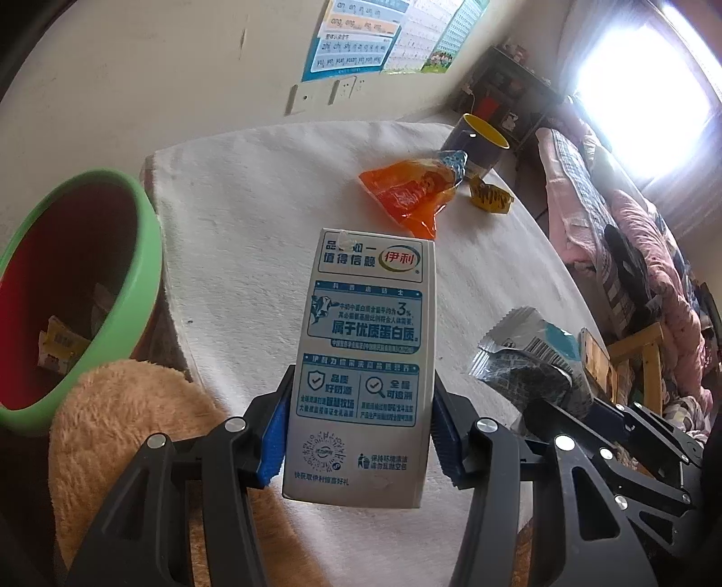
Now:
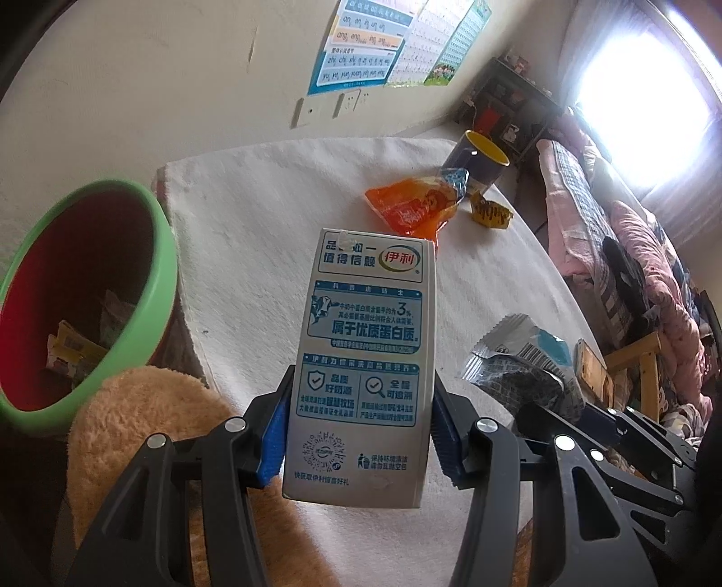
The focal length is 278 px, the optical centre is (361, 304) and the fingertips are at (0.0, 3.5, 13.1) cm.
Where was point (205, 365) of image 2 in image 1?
[189, 357]
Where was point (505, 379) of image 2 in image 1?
[513, 375]
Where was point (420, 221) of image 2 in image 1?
[417, 203]
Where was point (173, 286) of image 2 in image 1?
[158, 275]
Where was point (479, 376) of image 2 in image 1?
[485, 372]
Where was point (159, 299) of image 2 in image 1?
[142, 288]
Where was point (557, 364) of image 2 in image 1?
[565, 359]
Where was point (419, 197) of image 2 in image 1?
[416, 179]
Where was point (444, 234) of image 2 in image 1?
[442, 218]
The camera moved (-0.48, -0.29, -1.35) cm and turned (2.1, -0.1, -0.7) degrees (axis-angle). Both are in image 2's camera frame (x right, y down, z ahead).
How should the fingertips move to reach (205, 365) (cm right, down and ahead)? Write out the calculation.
In image 1: (189, 357)
Lens distortion: too large to triangulate
Depth ≈ 16.5 cm
Right of the camera ≈ -10.6 cm
Down from the camera ≈ 4.2 cm
From the fingertips = (right, down, depth) - fingertips = (-10.6, 4.2, 16.5) - (0.0, 3.5, 13.1) = (-10.6, 0.7, 3.4) cm
Would closing now pinch that exact spot? no
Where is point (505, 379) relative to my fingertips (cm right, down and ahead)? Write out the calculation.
In image 1: (513, 375)
Lens distortion: too large to triangulate
Depth ≈ 11.9 cm
Right of the camera ≈ 7.1 cm
Down from the camera ≈ 3.7 cm
From the fingertips = (right, down, depth) - fingertips = (7.1, 3.7, 11.9) - (0.0, 3.5, 13.1) = (7.1, 0.2, -1.2) cm
Would closing now pinch that exact spot? no
